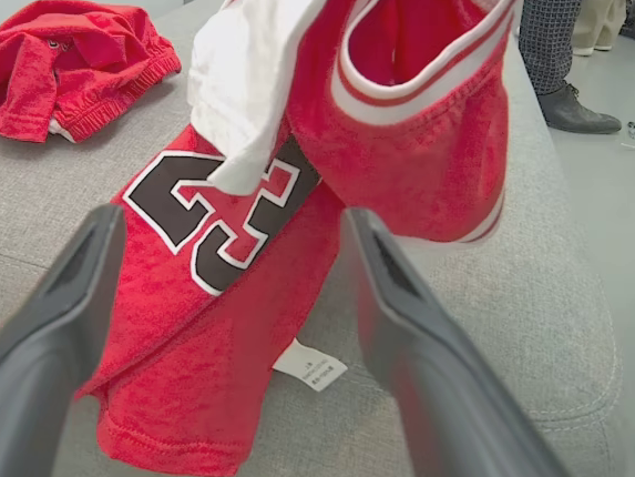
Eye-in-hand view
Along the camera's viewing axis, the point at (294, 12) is 14.5 cm out.
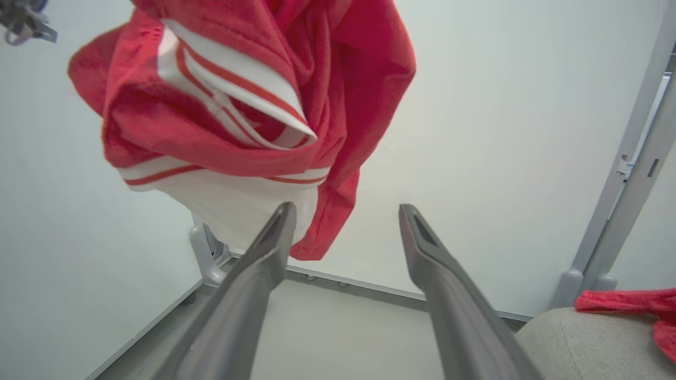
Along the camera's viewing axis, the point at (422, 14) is 47.0 cm out.
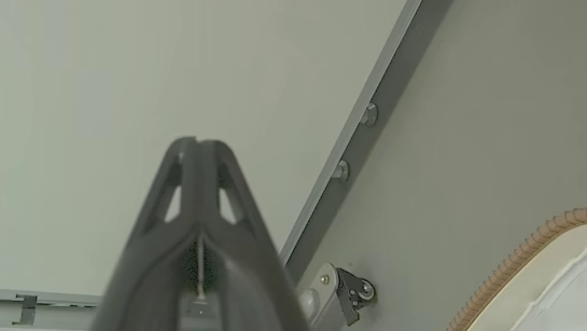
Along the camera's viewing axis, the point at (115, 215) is 78.4 cm out.
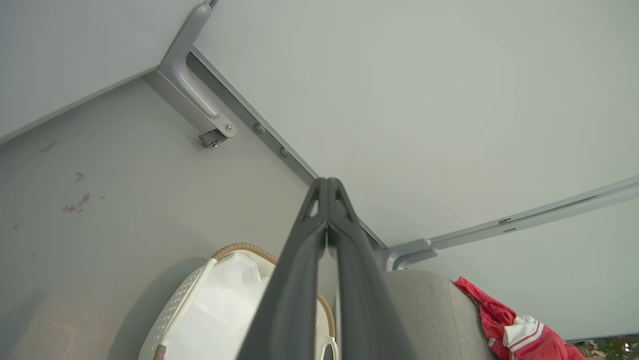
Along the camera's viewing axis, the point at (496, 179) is 66.6 cm out.
